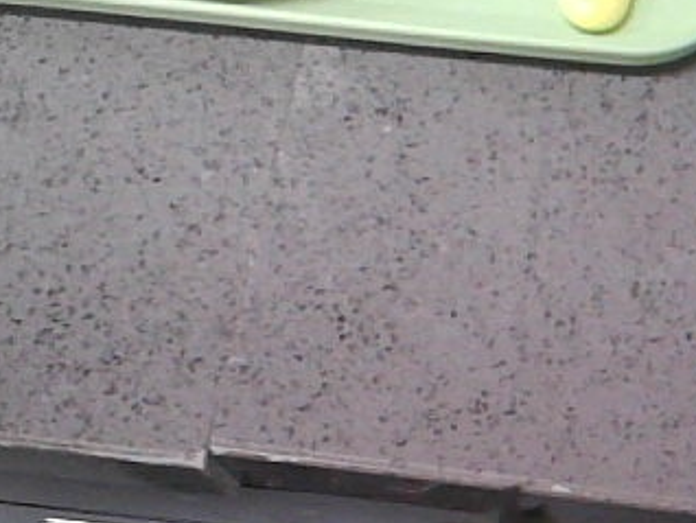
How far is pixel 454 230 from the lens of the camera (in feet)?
1.026

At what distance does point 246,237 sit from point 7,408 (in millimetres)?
80

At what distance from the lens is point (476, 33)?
1.075 feet

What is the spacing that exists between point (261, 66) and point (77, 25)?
62mm

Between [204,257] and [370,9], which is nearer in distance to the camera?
[204,257]

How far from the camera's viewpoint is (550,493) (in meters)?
0.278

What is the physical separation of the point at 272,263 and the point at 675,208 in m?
0.118

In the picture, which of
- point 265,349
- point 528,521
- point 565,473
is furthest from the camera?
point 265,349

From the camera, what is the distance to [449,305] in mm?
303

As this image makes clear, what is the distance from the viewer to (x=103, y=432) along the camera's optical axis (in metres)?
0.302

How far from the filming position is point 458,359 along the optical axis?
296 mm

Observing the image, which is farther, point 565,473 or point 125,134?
point 125,134

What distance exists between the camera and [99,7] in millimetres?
352

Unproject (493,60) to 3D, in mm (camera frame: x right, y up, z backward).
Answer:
(45, 63, -335)

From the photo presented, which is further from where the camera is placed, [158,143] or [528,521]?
[158,143]

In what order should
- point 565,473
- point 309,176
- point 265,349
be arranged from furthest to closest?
point 309,176 → point 265,349 → point 565,473

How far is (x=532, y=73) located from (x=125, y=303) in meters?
0.139

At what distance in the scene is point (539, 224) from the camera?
310mm

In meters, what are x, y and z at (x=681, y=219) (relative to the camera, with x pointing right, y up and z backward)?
(0.096, 0.012, -0.304)

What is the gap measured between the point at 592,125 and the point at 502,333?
0.237ft

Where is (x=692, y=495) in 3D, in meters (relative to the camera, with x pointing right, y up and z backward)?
(0.089, -0.061, -0.271)

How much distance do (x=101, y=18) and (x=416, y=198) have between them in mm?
122

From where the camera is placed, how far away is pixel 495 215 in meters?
0.313
